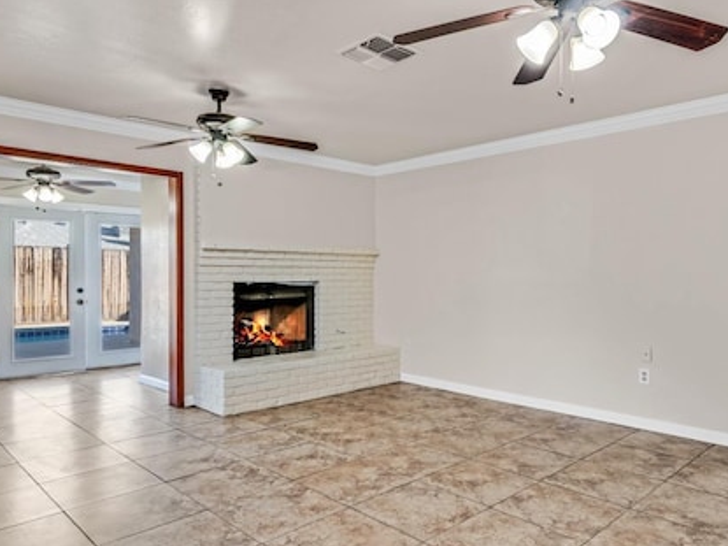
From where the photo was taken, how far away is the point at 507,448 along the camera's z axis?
12.9ft

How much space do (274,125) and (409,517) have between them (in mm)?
3414

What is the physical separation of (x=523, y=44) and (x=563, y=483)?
2.49 meters

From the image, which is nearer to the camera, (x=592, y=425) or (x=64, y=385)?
(x=592, y=425)

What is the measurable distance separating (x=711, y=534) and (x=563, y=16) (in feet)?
8.19

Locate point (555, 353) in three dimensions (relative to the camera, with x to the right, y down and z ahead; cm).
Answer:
(174, 73, 490)

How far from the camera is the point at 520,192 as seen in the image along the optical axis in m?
5.20

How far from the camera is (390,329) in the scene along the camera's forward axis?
6486 mm

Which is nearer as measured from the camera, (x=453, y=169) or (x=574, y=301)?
(x=574, y=301)

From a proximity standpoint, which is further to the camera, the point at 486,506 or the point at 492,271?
the point at 492,271

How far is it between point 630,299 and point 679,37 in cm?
266

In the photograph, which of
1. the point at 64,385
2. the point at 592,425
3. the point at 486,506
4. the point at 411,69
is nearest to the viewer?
the point at 486,506

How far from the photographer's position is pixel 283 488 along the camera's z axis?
129 inches

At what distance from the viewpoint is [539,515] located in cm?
284

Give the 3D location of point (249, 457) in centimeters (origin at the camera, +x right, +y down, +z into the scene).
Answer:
(-77, 126, 383)

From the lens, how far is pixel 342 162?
20.7 feet

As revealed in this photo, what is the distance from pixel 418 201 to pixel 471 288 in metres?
1.22

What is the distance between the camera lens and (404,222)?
6.34 meters

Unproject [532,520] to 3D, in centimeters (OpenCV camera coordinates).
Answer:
(87, 128, 279)

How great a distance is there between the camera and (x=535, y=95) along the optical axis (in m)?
3.95

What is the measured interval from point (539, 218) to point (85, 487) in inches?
161

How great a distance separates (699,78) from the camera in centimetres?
351

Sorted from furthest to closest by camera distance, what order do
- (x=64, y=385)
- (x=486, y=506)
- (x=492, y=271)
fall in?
(x=64, y=385) > (x=492, y=271) > (x=486, y=506)
